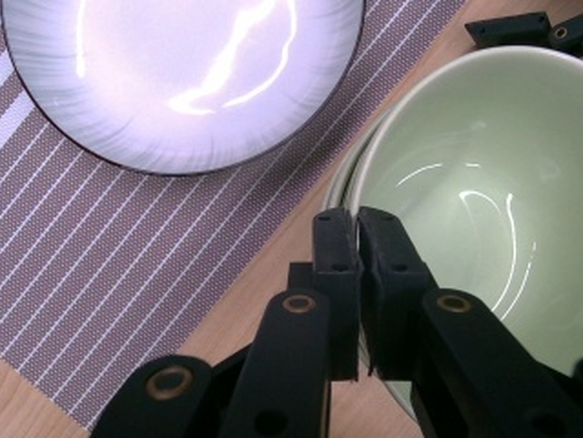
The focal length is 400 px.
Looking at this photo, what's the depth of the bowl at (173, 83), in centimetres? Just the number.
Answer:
22.2
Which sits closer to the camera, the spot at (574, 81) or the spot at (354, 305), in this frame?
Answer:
spot at (354, 305)
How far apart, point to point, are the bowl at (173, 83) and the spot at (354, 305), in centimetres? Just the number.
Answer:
18.7
